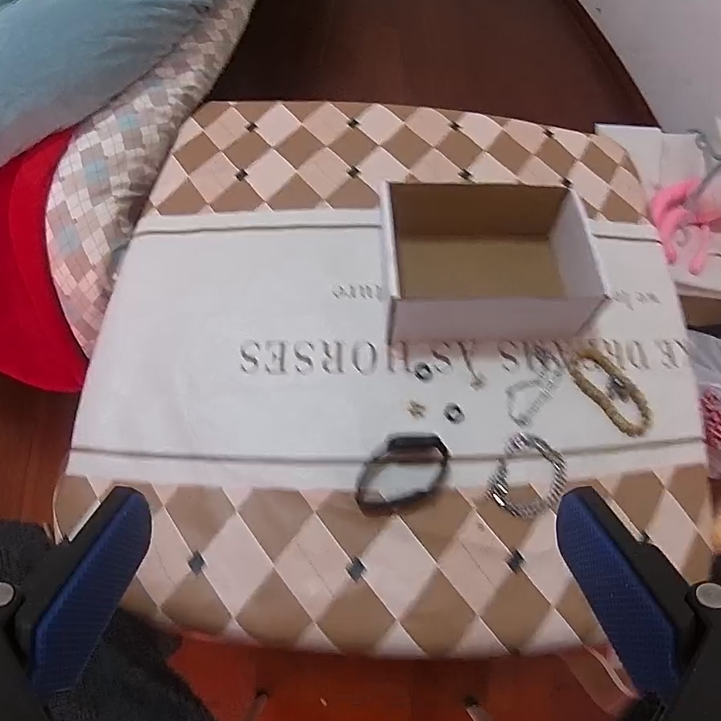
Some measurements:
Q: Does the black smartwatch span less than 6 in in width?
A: Yes.
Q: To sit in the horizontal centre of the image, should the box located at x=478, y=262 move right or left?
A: left
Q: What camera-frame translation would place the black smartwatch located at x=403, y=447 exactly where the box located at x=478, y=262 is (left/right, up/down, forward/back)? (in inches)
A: right by 3.2, up by 6.2, forward by 3.2
